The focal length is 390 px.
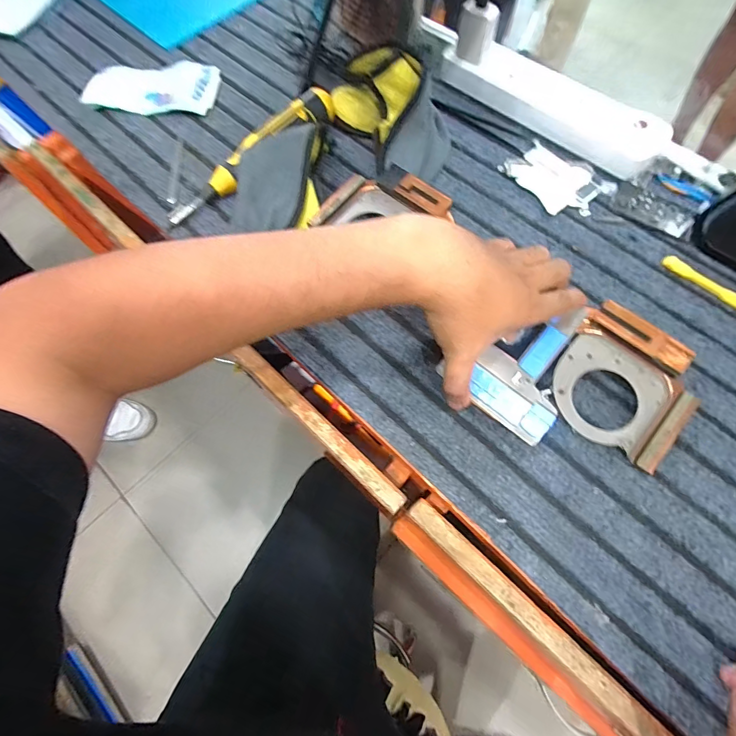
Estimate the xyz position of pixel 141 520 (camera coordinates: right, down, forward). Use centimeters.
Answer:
(-60.8, 40.9, 103.8)

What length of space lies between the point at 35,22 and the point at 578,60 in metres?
2.085

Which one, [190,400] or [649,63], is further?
[649,63]

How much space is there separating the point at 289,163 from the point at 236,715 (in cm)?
56.6

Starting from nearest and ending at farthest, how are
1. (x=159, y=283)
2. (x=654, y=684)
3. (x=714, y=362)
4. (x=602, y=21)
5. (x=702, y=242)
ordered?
1. (x=159, y=283)
2. (x=654, y=684)
3. (x=714, y=362)
4. (x=702, y=242)
5. (x=602, y=21)

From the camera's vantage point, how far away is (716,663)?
254 millimetres

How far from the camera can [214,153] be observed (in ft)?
1.494

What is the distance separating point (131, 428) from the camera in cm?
108.9

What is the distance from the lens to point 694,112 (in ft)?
4.377

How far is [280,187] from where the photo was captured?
0.381 metres

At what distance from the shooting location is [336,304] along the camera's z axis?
0.232 metres

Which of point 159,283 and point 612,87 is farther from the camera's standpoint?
point 612,87

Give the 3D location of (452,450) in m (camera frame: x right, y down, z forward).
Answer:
(0.069, 0.067, 0.314)

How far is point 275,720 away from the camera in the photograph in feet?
1.350

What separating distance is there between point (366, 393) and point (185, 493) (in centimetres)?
92.7

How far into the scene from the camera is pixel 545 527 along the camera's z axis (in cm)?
29.0

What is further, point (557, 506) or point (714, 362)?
point (714, 362)

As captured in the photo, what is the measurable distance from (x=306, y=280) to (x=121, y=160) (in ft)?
1.304

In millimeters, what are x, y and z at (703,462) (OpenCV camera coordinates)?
(263, 74, 303)

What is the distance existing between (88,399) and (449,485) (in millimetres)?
248

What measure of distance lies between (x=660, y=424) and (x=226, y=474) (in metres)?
1.002

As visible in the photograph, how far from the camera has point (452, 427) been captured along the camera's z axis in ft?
1.054

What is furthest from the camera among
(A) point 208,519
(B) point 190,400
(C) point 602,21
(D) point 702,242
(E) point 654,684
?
(C) point 602,21
